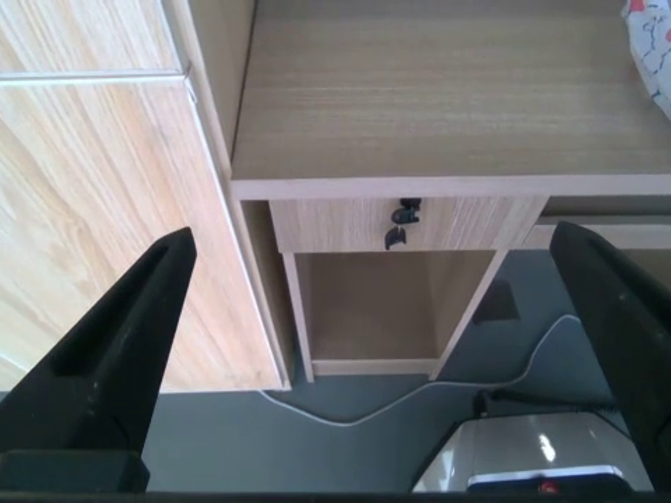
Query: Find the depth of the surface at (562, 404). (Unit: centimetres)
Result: 100.7 centimetres.
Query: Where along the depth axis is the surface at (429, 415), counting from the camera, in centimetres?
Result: 100.0 centimetres.
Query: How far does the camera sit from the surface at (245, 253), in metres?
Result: 0.536 metres.
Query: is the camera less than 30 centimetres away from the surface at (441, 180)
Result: Nope.
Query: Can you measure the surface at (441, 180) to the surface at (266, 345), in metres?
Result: 0.449 metres.
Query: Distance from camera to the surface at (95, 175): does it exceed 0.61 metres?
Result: Nope.
